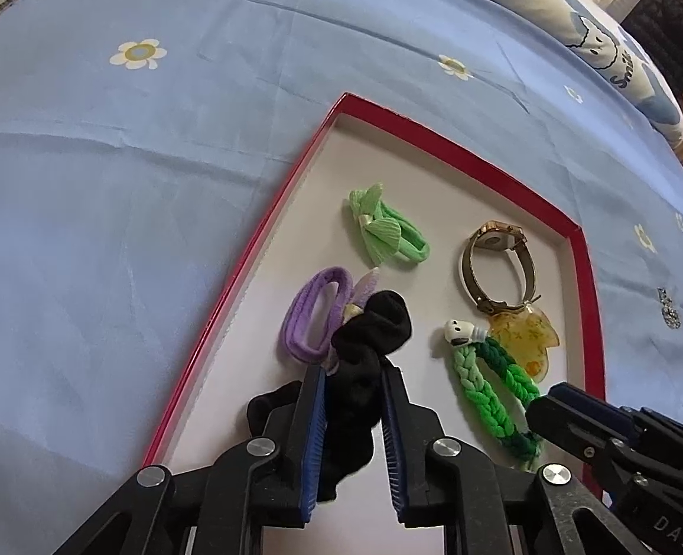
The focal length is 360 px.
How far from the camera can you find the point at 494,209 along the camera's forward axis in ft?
0.816

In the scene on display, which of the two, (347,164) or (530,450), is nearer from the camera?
(530,450)

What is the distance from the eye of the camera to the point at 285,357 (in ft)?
0.498

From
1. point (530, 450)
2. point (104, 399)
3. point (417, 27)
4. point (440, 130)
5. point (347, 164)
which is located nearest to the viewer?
point (104, 399)

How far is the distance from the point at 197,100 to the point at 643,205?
584 millimetres

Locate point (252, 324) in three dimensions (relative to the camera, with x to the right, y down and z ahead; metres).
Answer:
(-0.038, 0.020, 0.154)

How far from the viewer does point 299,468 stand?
7.1 cm

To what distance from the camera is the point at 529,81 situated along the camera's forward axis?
41.6 cm

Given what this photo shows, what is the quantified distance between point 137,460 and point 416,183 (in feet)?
0.722

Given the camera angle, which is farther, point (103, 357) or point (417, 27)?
point (417, 27)

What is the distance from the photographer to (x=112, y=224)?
0.495 feet

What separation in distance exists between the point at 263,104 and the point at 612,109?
811 mm

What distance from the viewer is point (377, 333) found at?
124 millimetres

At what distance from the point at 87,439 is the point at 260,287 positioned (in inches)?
4.02

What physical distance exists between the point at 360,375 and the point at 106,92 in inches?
9.41

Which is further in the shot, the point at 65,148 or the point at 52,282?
the point at 65,148

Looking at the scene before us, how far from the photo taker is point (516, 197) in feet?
0.807

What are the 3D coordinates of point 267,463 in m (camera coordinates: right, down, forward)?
(-0.016, 0.041, 0.072)

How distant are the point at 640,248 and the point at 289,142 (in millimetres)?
419

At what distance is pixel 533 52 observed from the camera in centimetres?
52.0

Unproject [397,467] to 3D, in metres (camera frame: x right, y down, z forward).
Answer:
(0.012, 0.042, 0.073)

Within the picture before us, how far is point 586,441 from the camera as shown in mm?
118

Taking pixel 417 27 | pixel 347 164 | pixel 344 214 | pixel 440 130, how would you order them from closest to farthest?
pixel 344 214 < pixel 347 164 < pixel 440 130 < pixel 417 27
